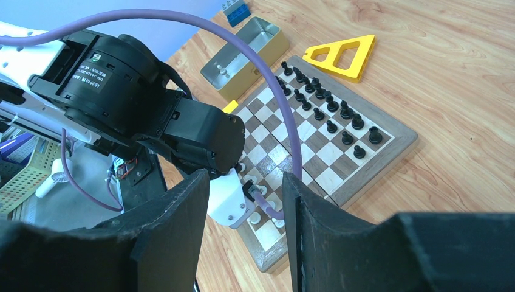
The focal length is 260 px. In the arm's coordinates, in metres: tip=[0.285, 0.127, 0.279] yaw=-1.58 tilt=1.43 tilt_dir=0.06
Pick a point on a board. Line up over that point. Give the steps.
Board: pixel (340, 176)
Spot straight below the gripper: (337, 248)
Gap right in the picture ~ 0.023 m
Gap up in the picture ~ 0.091 m
Picture right, in the arm's axes = (cos(yaw), sin(yaw)) = (cos(-1.58), sin(-1.58)) = (-0.009, -1.000)
Picture up, in the arm's axes = (-sin(yaw), cos(yaw)) = (1.000, -0.009)
Move = gap right * picture right + gap up * picture up = 0.023 * (-0.009, -1.000) + 0.091 * (1.000, -0.009) = (0.091, -0.024) m
Target = tip + move = (0.285, 0.127) + (0.091, -0.024) = (0.376, 0.103) m
Length of the move = sqrt(0.091**2 + (-0.024)**2) = 0.094 m
Lined up already (within 0.02 m)? 0.094 >= 0.02, so no
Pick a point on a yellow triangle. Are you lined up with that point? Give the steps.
Yellow triangle: pixel (364, 42)
Spot straight below the gripper: (337, 248)
Gap right in the picture ~ 0.106 m
Gap up in the picture ~ 0.336 m
Picture right, in the arm's axes = (cos(yaw), sin(yaw)) = (cos(-1.58), sin(-1.58)) = (-0.009, -1.000)
Picture up, in the arm's axes = (-sin(yaw), cos(yaw)) = (1.000, -0.009)
Move = gap right * picture right + gap up * picture up = 0.106 * (-0.009, -1.000) + 0.336 * (1.000, -0.009) = (0.335, -0.109) m
Target = tip + move = (0.285, 0.127) + (0.335, -0.109) = (0.620, 0.018) m
Length of the move = sqrt(0.335**2 + (-0.109)**2) = 0.352 m
Lined up (within 0.02 m)? 0.352 >= 0.02, so no
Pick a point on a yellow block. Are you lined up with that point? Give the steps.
Yellow block: pixel (231, 106)
Spot straight below the gripper: (337, 248)
Gap right in the picture ~ -0.169 m
Gap up in the picture ~ 0.289 m
Picture right, in the arm's axes = (cos(yaw), sin(yaw)) = (cos(-1.58), sin(-1.58)) = (-0.009, -1.000)
Picture up, in the arm's axes = (-sin(yaw), cos(yaw)) = (1.000, -0.009)
Move = gap right * picture right + gap up * picture up = -0.169 * (-0.009, -1.000) + 0.289 * (1.000, -0.009) = (0.291, 0.166) m
Target = tip + move = (0.285, 0.127) + (0.291, 0.166) = (0.576, 0.293) m
Length of the move = sqrt(0.291**2 + 0.166**2) = 0.335 m
Lined up (within 0.02 m)? 0.335 >= 0.02, so no
